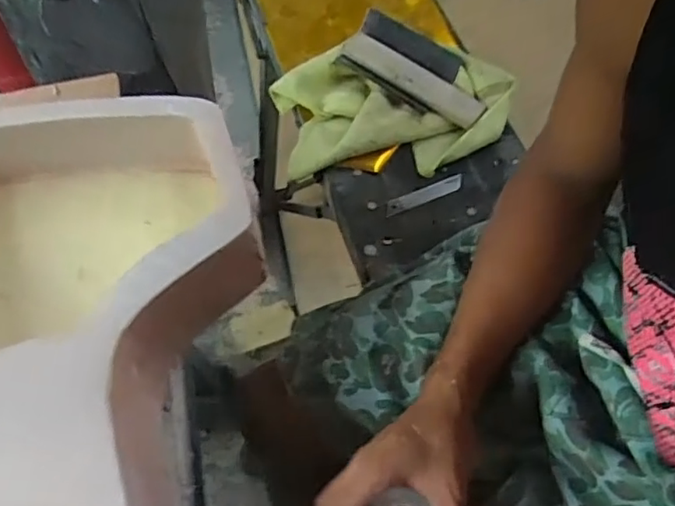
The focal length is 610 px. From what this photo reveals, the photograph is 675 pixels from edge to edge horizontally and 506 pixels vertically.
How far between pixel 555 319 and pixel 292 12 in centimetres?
59.3

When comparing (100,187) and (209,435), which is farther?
(209,435)

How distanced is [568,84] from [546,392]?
245 millimetres

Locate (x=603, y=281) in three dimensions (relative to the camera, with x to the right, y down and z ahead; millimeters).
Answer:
(224, 24, 511)

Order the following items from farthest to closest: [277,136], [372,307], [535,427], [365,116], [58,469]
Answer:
[277,136] > [365,116] > [372,307] > [535,427] > [58,469]

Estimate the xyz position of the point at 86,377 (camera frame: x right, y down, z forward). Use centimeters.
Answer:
(-19.4, 9.6, 46.9)

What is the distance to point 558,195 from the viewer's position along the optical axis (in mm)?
531

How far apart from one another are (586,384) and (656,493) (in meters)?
0.092

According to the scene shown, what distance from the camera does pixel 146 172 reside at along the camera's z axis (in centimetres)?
63.6

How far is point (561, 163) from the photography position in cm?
51.3

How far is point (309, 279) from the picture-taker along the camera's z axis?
1427 mm

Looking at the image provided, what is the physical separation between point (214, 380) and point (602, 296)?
74.0 centimetres

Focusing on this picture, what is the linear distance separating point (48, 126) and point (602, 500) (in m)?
0.592

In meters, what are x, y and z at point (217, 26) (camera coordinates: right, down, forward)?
(-0.363, -0.687, 1.835)

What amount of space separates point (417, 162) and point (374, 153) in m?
0.054

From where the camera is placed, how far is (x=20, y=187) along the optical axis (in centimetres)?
63.3

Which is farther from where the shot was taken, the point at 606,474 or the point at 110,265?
the point at 110,265

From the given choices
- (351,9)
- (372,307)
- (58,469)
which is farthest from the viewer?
(351,9)

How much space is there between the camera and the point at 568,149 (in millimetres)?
501

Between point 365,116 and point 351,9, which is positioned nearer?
point 365,116

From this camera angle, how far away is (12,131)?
583mm

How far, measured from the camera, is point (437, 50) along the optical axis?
0.773 metres

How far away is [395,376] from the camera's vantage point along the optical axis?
54.2 centimetres
